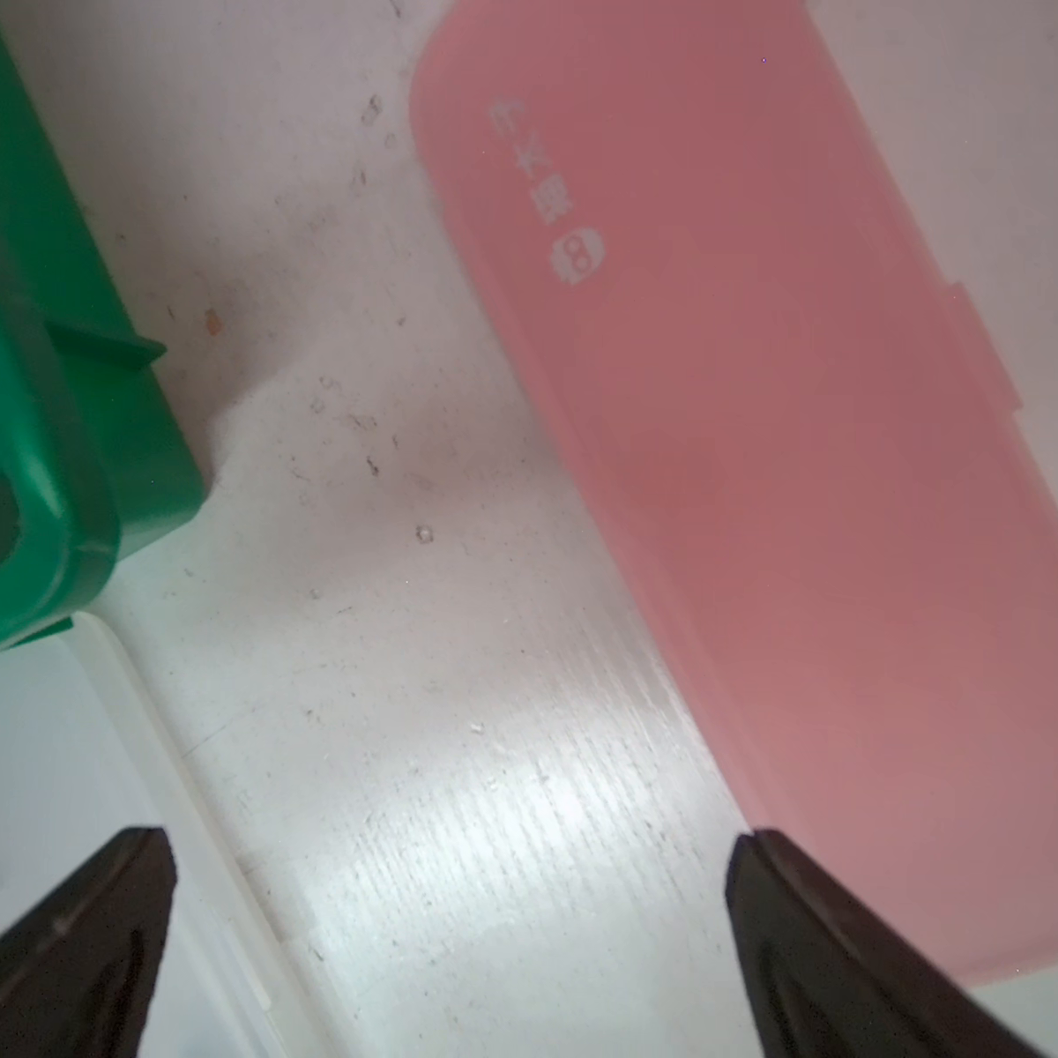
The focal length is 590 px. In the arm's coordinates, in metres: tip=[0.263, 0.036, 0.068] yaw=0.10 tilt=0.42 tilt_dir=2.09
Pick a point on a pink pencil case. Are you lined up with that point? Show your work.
Pink pencil case: pixel (789, 476)
Where the gripper would land: (515, 714)
Offset right in the image ≈ 0.064 m
Offset up in the image ≈ 0.059 m
Image right, in the arm's axes = (cos(yaw), sin(yaw)) = (cos(0.10), sin(0.10)) = (0.995, 0.100)
Image up, in the arm's axes = (-sin(yaw), cos(yaw)) = (-0.100, 0.995)
Move = offset right · image right + offset up · image up = 0.064 · (0.995, 0.100) + 0.059 · (-0.100, 0.995) = (0.058, 0.065) m
Target = tip + move = (0.263, 0.036) + (0.058, 0.065) = (0.321, 0.101) m
Distance to move = √(0.058² + 0.065²) = 0.087 m
Lined up (within 0.02 m)? 0.087 ≥ 0.02, so no
